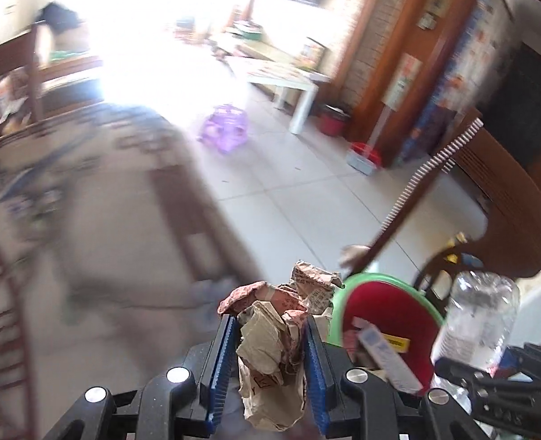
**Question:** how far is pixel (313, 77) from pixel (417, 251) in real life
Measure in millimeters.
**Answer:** 1700 mm

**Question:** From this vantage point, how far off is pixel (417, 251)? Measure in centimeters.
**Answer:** 154.2 cm

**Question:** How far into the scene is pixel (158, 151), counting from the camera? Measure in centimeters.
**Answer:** 37.0 cm

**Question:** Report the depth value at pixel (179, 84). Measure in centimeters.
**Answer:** 241.1 cm

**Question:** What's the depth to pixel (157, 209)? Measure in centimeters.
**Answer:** 29.7 cm

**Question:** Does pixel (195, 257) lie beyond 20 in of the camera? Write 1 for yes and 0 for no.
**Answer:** 0

